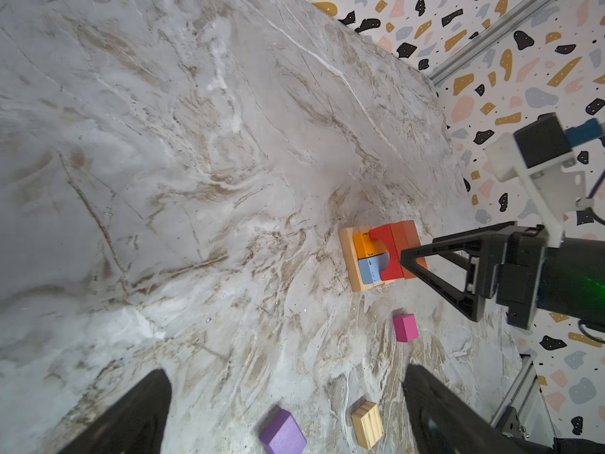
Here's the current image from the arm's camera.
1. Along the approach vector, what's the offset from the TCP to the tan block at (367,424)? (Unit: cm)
9.6 centimetres
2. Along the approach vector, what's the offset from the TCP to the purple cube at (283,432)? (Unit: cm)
6.2 centimetres
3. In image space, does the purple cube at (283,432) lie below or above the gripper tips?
below
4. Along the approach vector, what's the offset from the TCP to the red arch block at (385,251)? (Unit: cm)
20.0 centimetres
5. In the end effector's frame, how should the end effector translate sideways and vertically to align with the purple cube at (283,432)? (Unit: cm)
left 0.4 centimetres / down 14.4 centimetres
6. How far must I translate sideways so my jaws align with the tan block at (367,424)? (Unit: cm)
right 8.3 centimetres
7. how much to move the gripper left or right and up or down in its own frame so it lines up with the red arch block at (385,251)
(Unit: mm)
right 116 millimetres / down 62 millimetres
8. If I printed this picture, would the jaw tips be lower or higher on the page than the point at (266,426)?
higher
